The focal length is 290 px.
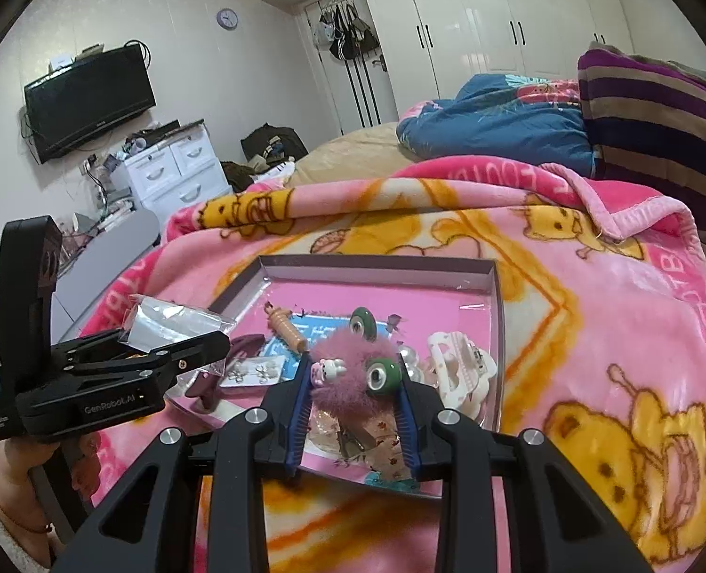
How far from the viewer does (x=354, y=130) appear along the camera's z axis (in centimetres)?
305.0

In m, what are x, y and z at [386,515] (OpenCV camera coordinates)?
(0.022, 0.151, 0.146)

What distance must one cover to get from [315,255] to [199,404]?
22.0 cm

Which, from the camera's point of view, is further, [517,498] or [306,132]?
[306,132]

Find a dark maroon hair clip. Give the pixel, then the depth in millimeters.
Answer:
(205, 387), 234 millimeters

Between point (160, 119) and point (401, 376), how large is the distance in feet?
6.631

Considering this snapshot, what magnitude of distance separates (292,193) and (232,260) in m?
0.158

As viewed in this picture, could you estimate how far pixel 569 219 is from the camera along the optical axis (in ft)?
1.080

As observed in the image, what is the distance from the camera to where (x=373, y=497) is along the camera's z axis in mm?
158

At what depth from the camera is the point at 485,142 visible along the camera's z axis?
1.562 ft

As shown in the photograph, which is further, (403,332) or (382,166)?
(382,166)

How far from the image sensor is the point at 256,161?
185.0 cm

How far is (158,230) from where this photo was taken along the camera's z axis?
110.4cm

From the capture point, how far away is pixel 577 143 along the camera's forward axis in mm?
371

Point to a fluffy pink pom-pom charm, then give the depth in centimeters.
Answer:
(348,376), 10.6 centimeters

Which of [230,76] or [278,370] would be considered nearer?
[278,370]

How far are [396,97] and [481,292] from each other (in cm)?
252.9

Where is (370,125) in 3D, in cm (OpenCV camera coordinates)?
(19.6, -183.2, 293.0)

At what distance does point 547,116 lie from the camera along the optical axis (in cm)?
39.2
